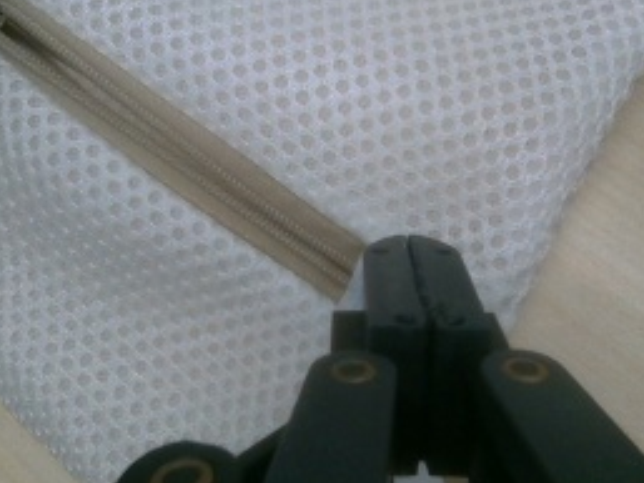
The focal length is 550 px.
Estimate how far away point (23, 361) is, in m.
0.101
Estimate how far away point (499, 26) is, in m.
0.116
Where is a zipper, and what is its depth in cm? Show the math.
Position in the image: (186, 156)
Edges: (106, 136), (142, 85)
Span in the image = sqrt((142 - 106)^2 + (136 - 85)^2) = 62 px
Actual span ≈ 1.2 cm
Distance from the camera = focal length * actual span / span in the image = 550 * 1.2 / 62 = 10.6 cm
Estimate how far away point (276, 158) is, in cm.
10.1
